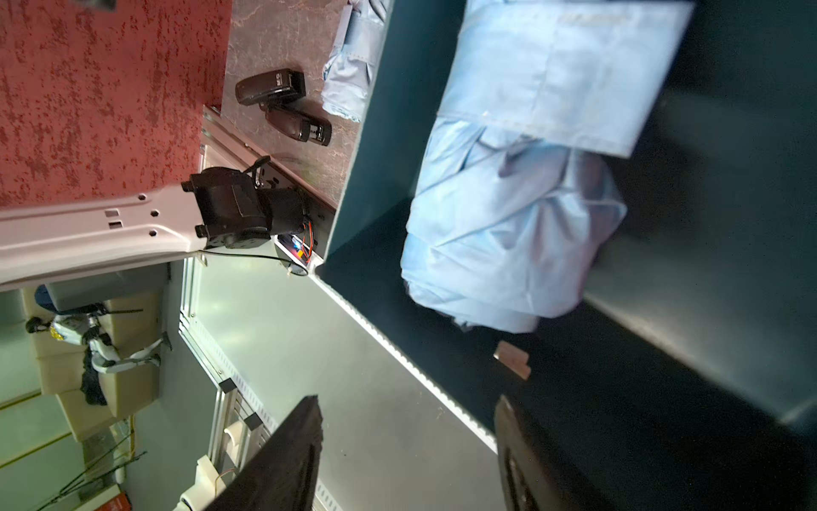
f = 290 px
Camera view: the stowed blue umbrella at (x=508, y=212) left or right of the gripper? right
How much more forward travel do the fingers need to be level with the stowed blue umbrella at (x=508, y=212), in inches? 0.9
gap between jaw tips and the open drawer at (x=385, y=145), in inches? 3.9
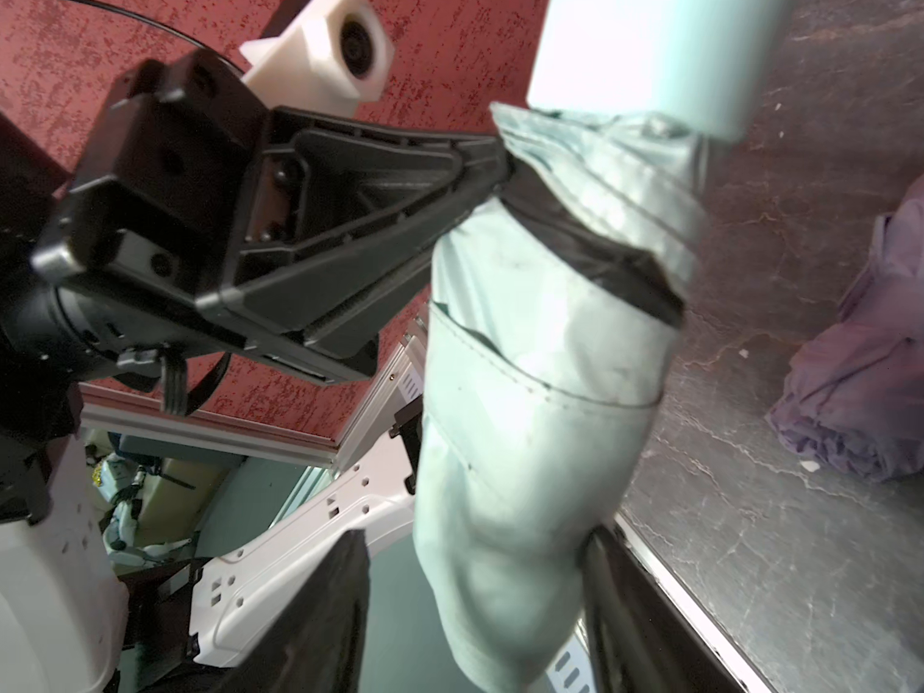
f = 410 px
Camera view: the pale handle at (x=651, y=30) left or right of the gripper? right
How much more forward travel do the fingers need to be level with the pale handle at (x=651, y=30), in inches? 0.6
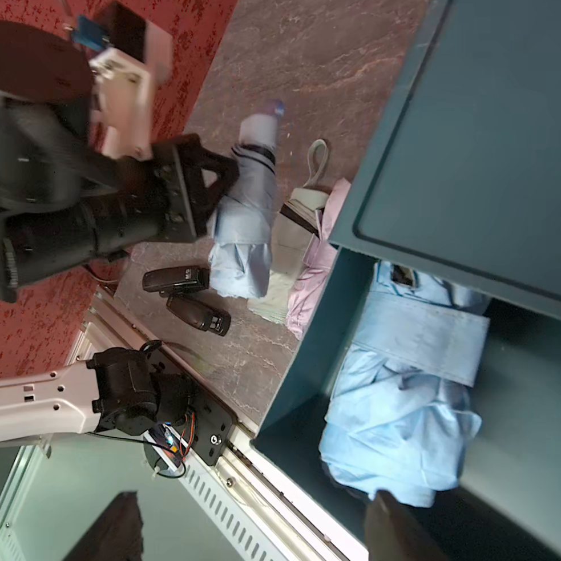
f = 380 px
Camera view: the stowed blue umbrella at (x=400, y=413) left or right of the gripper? right
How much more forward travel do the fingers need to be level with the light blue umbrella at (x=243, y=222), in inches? 10.4
